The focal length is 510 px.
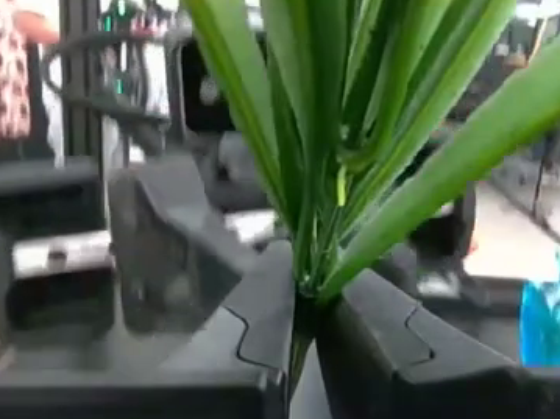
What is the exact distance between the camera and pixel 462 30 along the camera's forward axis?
8.0 centimetres

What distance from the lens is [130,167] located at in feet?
0.57

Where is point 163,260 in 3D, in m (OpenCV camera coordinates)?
(-0.039, 0.017, 0.169)

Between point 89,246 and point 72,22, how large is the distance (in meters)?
0.44

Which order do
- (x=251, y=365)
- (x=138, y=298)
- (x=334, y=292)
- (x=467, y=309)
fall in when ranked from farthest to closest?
1. (x=467, y=309)
2. (x=138, y=298)
3. (x=334, y=292)
4. (x=251, y=365)

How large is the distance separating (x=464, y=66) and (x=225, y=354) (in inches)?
2.32

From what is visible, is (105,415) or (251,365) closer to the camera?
(105,415)

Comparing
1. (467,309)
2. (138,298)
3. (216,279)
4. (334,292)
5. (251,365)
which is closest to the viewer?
(251,365)

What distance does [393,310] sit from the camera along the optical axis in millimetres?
74

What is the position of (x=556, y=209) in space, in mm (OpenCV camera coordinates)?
(2128, -4, 3954)

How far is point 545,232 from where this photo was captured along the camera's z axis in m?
3.29

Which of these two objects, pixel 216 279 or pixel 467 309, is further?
pixel 467 309

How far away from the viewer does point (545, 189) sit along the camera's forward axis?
423.8 cm

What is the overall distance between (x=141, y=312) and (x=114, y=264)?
22mm

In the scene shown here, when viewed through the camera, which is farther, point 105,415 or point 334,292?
point 334,292

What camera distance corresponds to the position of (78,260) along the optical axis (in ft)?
0.62

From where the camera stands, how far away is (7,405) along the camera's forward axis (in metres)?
0.03

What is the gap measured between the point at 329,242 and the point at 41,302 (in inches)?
5.65

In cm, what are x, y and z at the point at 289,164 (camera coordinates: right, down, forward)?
(0.2, -0.8, 8.9)

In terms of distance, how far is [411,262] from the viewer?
22.1 centimetres

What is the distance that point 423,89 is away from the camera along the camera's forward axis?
83 millimetres

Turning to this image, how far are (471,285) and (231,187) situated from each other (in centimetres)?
48.6
